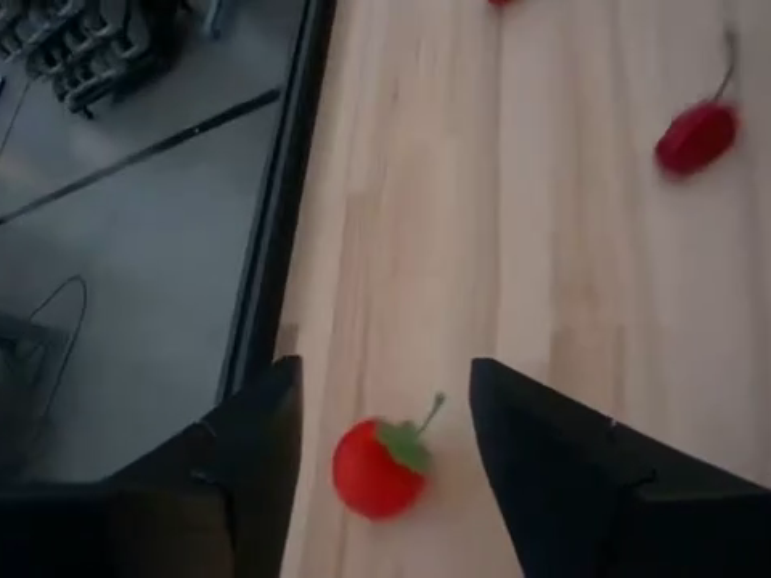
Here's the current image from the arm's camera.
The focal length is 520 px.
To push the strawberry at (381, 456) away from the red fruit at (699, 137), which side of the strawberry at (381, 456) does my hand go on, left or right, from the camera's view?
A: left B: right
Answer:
B
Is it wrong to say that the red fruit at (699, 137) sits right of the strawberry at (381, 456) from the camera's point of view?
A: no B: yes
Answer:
A
